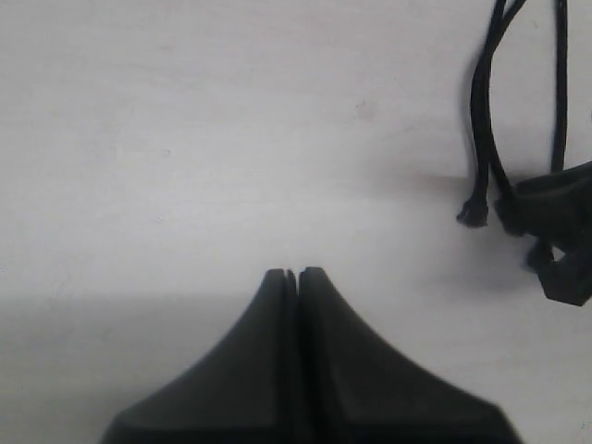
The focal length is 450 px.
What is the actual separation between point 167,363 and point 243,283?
0.062 metres

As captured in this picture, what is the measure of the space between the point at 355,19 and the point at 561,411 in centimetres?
32.1

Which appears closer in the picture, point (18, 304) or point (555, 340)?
point (18, 304)

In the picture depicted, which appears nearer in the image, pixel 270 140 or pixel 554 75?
pixel 270 140

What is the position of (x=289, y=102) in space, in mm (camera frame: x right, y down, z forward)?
(-4, -67, 306)

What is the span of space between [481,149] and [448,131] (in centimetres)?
3.0

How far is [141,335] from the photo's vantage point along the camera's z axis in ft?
0.856

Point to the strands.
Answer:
(480, 139)

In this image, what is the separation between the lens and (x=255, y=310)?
0.093 meters

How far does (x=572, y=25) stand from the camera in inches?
15.13

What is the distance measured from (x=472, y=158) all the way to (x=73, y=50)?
27.8 centimetres

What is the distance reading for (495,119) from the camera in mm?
351

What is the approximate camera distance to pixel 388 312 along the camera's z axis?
1.005ft

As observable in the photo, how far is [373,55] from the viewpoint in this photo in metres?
0.328

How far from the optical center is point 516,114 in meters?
0.357

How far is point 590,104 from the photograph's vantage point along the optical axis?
1.247ft

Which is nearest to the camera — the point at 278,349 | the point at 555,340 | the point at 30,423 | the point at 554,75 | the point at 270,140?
the point at 278,349

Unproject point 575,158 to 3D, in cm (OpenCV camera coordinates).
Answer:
(22.6, -3.4, 36.9)
